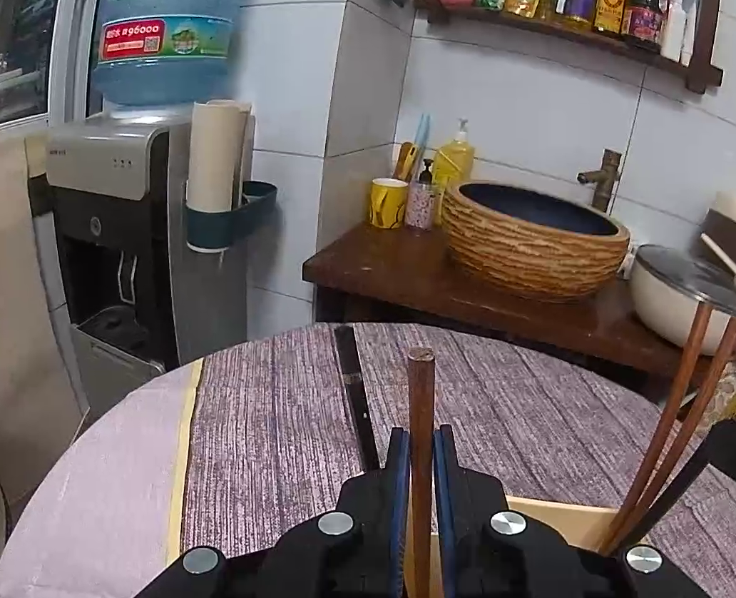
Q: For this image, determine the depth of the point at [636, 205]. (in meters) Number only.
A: 0.938
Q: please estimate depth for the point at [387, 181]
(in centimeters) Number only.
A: 101.3
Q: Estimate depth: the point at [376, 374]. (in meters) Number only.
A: 0.505
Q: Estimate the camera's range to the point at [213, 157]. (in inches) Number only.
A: 23.5
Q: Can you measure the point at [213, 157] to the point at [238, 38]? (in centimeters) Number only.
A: 32.7
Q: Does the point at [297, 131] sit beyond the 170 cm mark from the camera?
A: no
